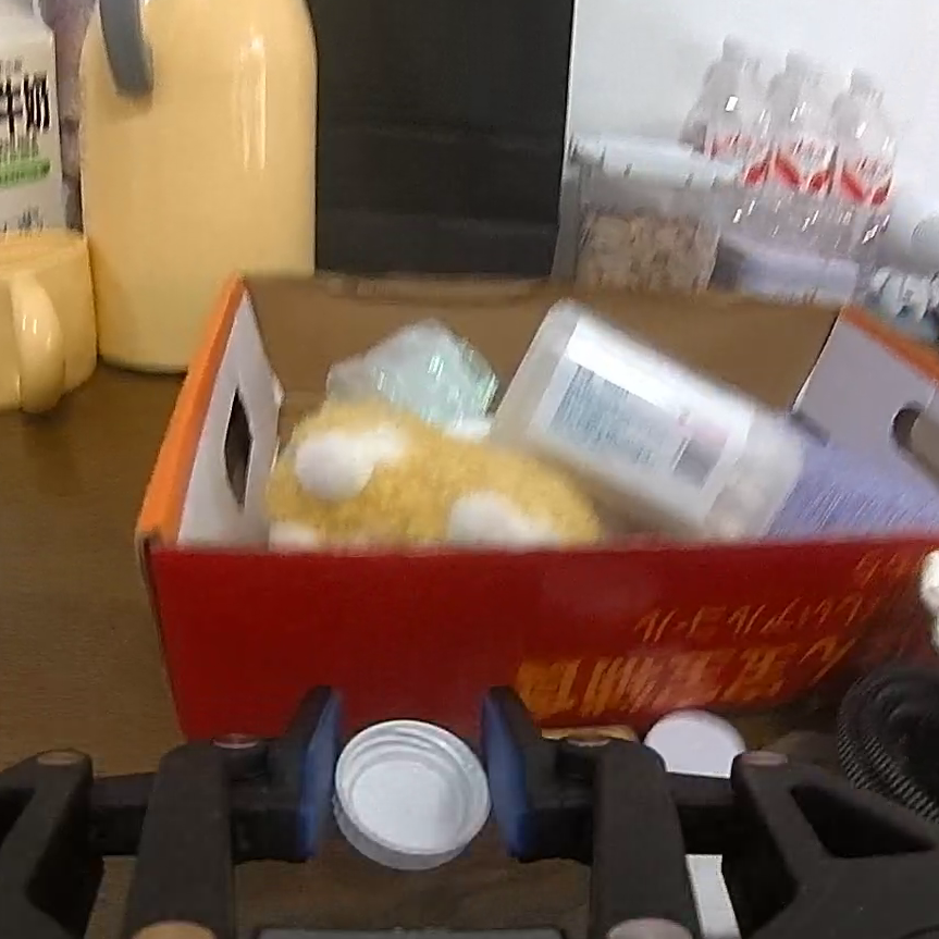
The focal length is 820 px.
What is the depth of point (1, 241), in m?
0.415
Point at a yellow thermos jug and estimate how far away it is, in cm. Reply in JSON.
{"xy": [199, 57], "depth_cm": 35.8}
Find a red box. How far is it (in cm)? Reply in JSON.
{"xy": [628, 631], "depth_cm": 19.7}
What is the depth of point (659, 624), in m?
0.197
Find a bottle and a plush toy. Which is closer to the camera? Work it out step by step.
Bottle: pixel (803, 145), depth ≈ 57.4 cm
Plush toy: pixel (362, 473), depth ≈ 22.2 cm
Depths: 22.2 < 57.4
Closer: plush toy
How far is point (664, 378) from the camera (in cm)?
21.3
